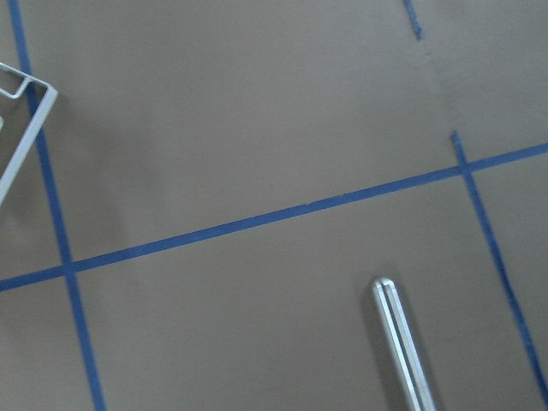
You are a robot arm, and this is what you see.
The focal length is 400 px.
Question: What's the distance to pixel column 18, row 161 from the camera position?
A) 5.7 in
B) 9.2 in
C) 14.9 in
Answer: C

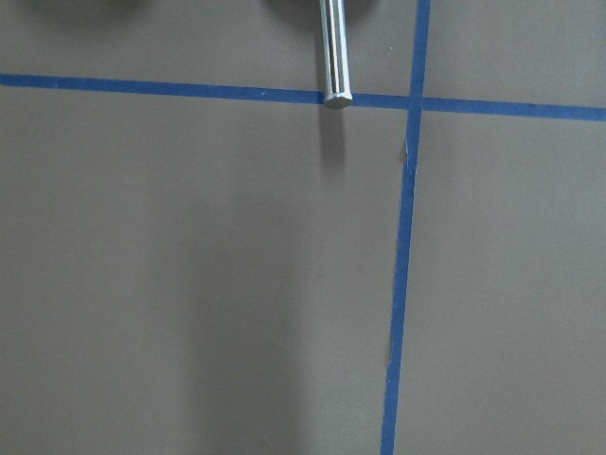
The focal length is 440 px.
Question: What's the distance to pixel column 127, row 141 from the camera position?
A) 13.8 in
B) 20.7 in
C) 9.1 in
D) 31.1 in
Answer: A

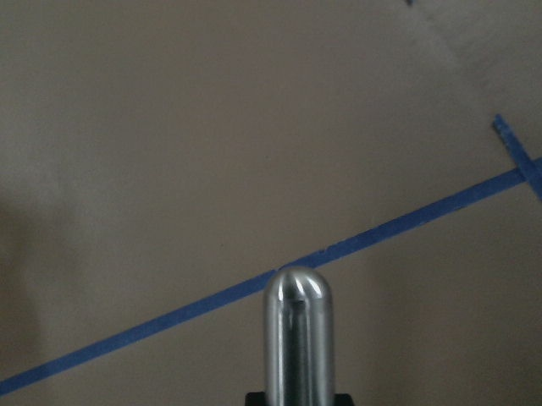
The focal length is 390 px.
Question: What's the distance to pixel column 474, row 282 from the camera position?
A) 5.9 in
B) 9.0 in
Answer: B

